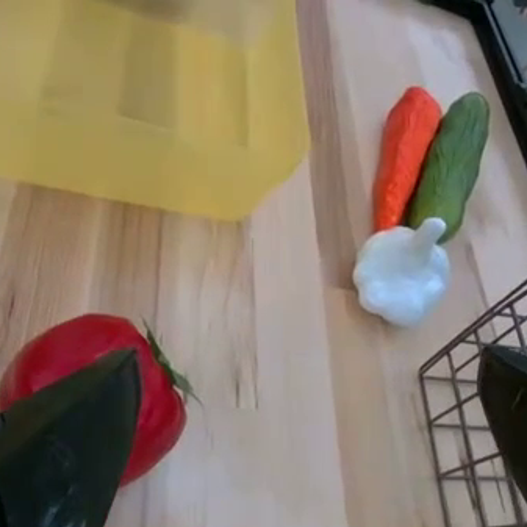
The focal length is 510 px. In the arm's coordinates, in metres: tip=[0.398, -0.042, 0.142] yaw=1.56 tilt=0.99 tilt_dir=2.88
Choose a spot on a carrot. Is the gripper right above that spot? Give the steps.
Carrot: at (416, 114)
Where the gripper would land: (167, 497)
Error right in the image ≈ 0.150 m
Error up in the image ≈ 0.273 m
Image right, in the arm's axes = (cos(yaw), sin(yaw)) = (cos(1.56), sin(1.56)) = (0.011, 1.000)
Image up, in the arm's axes = (-sin(yaw), cos(yaw)) = (-1.000, 0.011)
Move = error right × image right + error up × image up = 0.150 × (0.011, 1.000) + 0.273 × (-1.000, 0.011) = (-0.271, 0.153) m
New position = tip + move = (0.398, -0.042) + (-0.271, 0.153) = (0.127, 0.111) m
Distance to move = √((-0.271)² + 0.153²) = 0.311 m
Lined up (within 0.02 m)? 0.311 ≥ 0.02, so no
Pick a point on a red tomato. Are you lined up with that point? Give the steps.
Red tomato: at (78, 341)
Where the gripper would land: (167, 497)
Error right in the image ≈ -0.049 m
Error up in the image ≈ 0.041 m
Image right, in the arm's axes = (cos(yaw), sin(yaw)) = (cos(1.56), sin(1.56)) = (0.011, 1.000)
Image up, in the arm's axes = (-sin(yaw), cos(yaw)) = (-1.000, 0.011)
Move = error right × image right + error up × image up = -0.049 × (0.011, 1.000) + 0.041 × (-1.000, 0.011) = (-0.042, -0.049) m
New position = tip + move = (0.398, -0.042) + (-0.042, -0.049) = (0.356, -0.091) m
Distance to move = √((-0.042)² + (-0.049)²) = 0.065 m
Lined up (within 0.02 m)? 0.065 ≥ 0.02, so no
